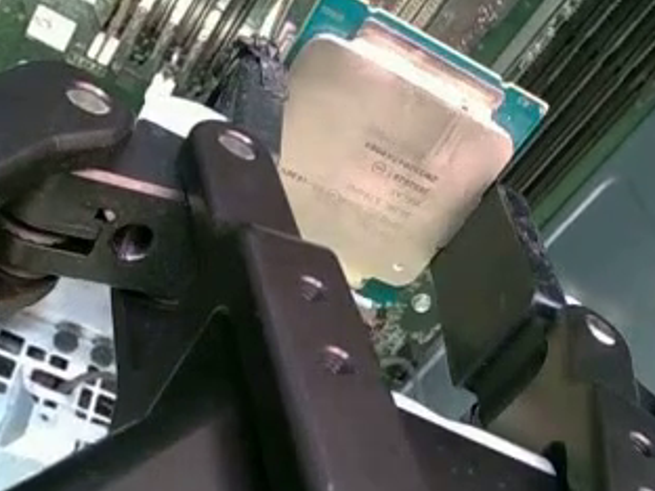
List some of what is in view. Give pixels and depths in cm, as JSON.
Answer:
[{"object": "cpu", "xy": [397, 150], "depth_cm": 14.9}]

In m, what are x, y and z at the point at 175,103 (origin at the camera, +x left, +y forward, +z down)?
(0.023, 0.127, -0.022)

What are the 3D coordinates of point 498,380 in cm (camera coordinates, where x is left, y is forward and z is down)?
(-2.7, 13.2, 2.1)

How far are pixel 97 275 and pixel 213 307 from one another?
0.92 inches

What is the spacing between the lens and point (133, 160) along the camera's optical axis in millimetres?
108

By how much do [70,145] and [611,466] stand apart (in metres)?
0.071

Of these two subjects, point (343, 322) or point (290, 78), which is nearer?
point (343, 322)

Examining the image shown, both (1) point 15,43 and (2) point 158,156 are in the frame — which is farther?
(1) point 15,43

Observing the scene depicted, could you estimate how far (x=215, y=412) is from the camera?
7.9 centimetres

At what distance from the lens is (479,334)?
141 millimetres

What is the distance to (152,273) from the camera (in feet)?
0.359

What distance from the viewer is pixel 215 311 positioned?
0.300ft

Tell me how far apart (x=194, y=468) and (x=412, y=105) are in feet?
0.291

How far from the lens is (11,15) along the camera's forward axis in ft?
0.849

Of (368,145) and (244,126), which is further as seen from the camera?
(368,145)

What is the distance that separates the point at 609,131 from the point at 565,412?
204mm

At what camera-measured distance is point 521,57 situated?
0.892 feet

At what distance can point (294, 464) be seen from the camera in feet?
0.227
